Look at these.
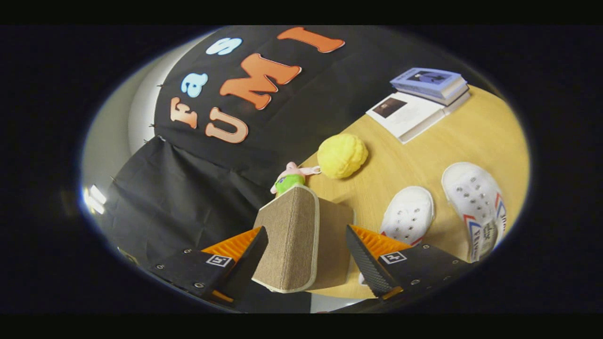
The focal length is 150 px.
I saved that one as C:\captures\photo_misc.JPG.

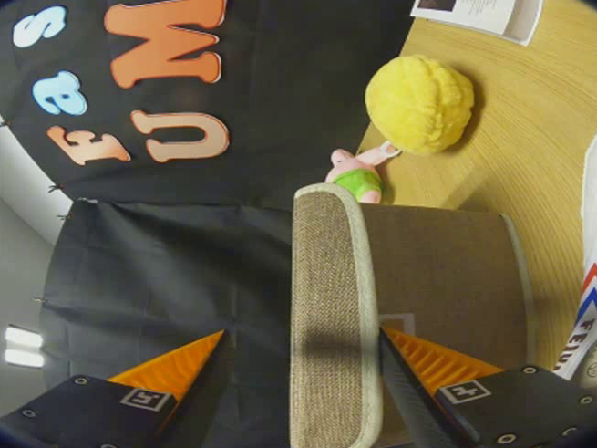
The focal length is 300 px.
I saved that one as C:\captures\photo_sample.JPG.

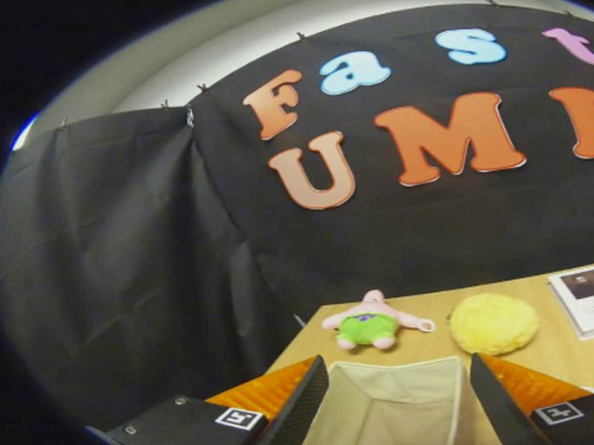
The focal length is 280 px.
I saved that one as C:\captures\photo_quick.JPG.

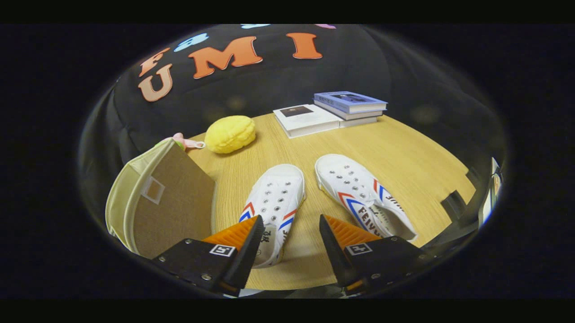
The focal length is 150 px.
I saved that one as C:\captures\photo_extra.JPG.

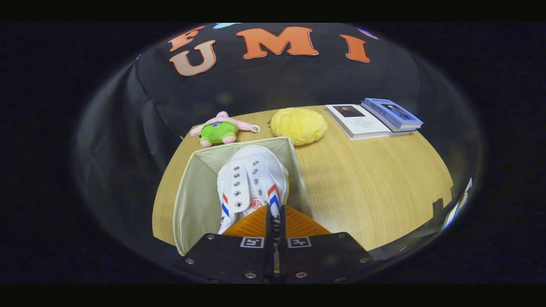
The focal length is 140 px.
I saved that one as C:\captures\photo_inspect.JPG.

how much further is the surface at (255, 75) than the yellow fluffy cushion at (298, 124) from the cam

7.3in

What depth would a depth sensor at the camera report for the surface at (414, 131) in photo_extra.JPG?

15.2in

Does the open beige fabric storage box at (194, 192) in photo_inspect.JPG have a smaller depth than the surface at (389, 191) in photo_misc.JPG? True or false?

true

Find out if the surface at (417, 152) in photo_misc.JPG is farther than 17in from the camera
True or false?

false

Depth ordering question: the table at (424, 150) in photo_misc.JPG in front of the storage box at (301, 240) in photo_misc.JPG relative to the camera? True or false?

false

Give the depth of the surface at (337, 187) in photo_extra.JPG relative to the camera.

8.1in

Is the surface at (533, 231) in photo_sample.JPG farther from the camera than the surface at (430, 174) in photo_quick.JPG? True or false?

false

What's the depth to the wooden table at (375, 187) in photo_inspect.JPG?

11.2in

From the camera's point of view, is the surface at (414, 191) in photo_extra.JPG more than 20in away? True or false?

false

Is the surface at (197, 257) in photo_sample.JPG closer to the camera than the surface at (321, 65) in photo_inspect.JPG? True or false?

false

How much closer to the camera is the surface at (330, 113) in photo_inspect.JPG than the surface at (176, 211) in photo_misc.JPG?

7.4in

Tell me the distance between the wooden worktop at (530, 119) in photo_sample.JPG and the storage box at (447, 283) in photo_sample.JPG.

7.3in

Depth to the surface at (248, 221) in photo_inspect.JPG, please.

4.1in

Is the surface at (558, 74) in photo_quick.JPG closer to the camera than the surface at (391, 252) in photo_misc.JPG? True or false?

false

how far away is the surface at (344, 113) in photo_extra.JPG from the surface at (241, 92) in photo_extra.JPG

19.6in

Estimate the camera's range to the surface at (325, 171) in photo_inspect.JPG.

13.6in

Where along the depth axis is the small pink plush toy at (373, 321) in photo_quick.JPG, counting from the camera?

21.1in

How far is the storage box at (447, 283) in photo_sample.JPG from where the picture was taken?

6.9in

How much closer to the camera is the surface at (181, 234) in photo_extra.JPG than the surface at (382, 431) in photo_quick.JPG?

6.0in

